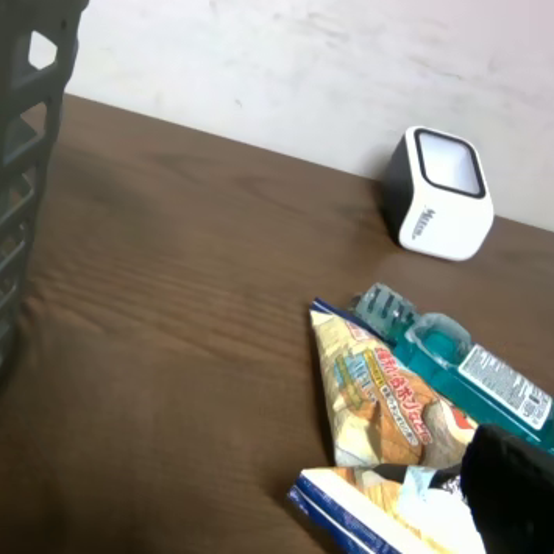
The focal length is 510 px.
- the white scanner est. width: 12 cm.
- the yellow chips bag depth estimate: 27 cm.
